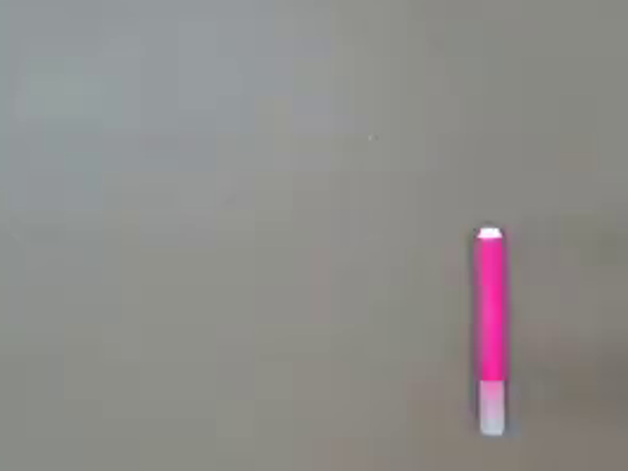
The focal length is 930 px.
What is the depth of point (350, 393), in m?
0.596
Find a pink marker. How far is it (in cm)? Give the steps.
Position in the image: (488, 239)
Endpoints: (491, 227), (491, 436)
Size in the image = 436 − 227 = 209 px
True size ≈ 13.4 cm
Distance from the camera = focal length × true size / size in the image = 930 × 13.4 / 209 = 59.6 cm
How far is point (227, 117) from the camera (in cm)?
56.8
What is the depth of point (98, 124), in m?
0.567
